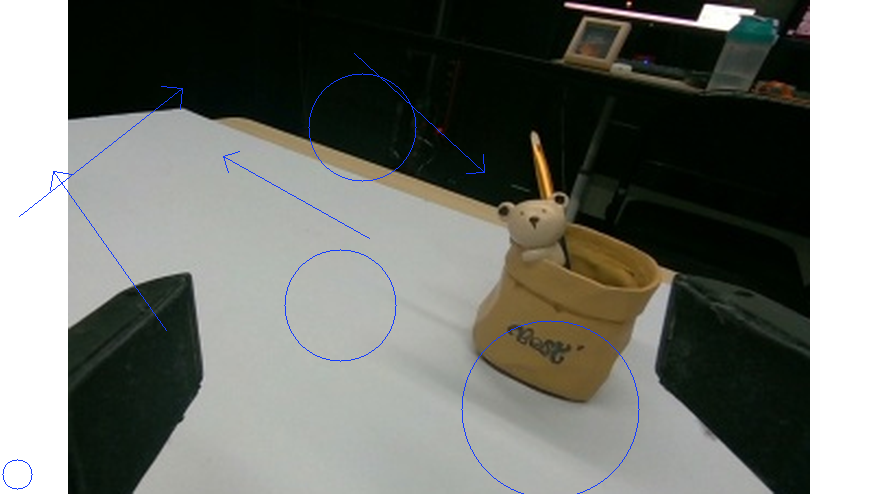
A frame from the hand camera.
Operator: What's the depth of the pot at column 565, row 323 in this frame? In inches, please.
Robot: roughly 9.4 in
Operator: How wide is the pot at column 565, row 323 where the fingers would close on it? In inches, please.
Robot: roughly 2.8 in
